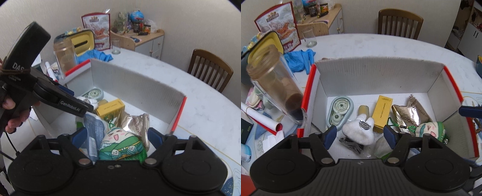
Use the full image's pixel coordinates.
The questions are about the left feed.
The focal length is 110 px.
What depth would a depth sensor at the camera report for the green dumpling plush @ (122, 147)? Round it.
I'd say 18 cm.

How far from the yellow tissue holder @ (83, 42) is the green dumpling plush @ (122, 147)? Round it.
The distance is about 53 cm.

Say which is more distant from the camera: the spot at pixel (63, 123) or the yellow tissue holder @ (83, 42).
The yellow tissue holder @ (83, 42), it's more distant.

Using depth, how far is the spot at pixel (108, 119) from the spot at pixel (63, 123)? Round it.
About 13 cm apart.

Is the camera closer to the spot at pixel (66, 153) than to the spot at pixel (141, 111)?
Yes.

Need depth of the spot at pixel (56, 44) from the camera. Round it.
Around 25 cm.

